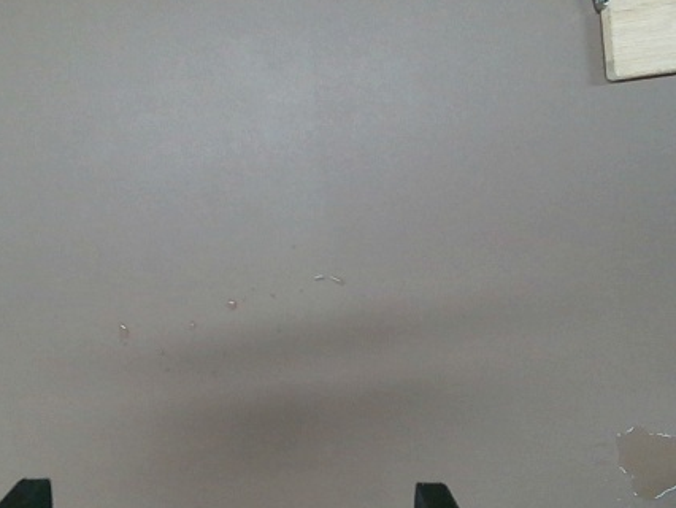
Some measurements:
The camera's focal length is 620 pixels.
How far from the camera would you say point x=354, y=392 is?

It's about 56.9 centimeters away.

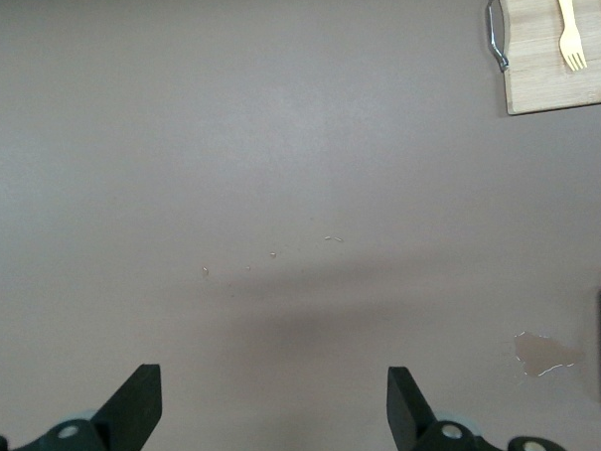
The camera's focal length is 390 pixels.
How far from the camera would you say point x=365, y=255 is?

It's about 55.5 centimeters away.

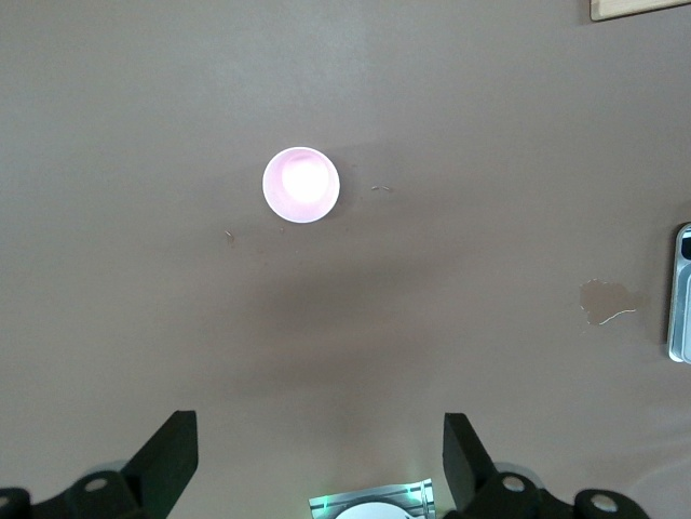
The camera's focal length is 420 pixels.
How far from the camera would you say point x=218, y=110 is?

It's about 46.6 centimeters away.

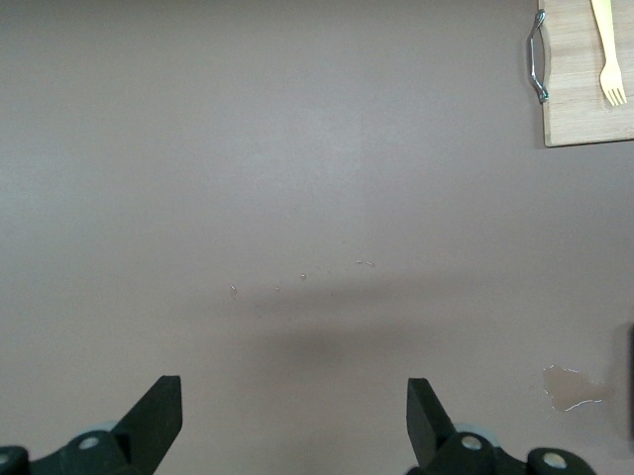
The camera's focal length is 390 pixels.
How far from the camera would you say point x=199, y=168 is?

It's about 54.1 centimeters away.

